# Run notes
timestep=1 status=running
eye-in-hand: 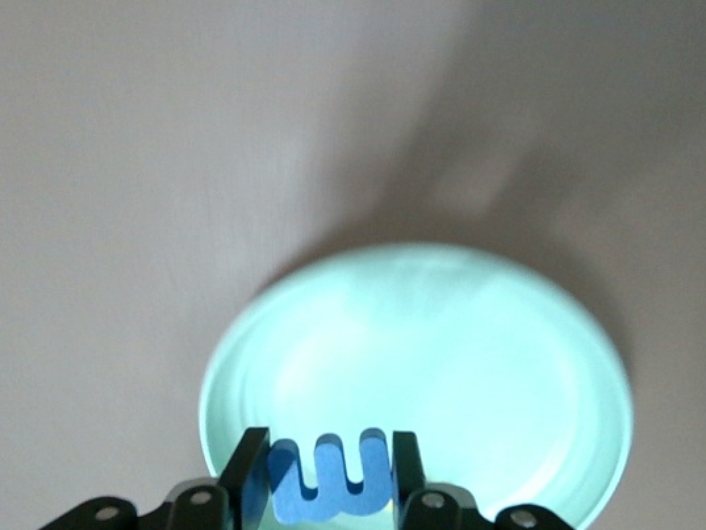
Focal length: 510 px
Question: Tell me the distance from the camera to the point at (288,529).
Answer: 10.7 inches

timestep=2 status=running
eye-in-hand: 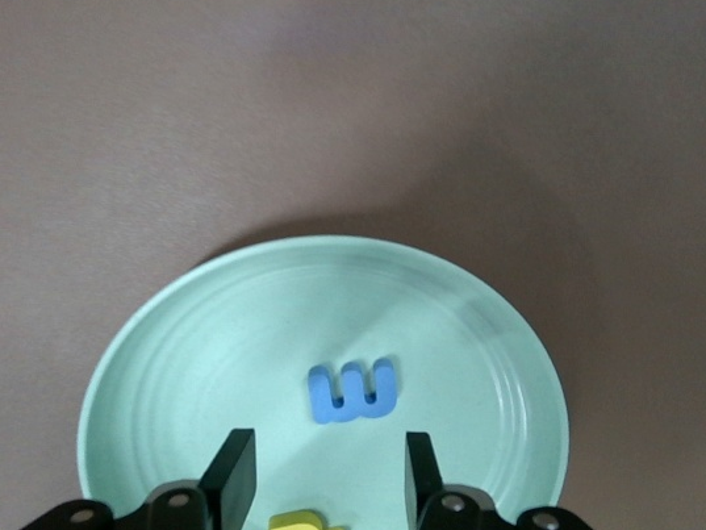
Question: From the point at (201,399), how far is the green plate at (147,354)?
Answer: 1.2 inches

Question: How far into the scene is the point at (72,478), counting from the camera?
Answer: 9.1 inches

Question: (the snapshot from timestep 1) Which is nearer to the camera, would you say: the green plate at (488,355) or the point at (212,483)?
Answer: the point at (212,483)

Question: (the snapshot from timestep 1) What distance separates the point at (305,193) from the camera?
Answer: 8.7 inches

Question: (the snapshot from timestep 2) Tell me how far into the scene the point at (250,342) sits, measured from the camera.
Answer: 8.4 inches

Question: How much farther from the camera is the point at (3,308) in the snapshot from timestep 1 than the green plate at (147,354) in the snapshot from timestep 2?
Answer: 2.0 inches

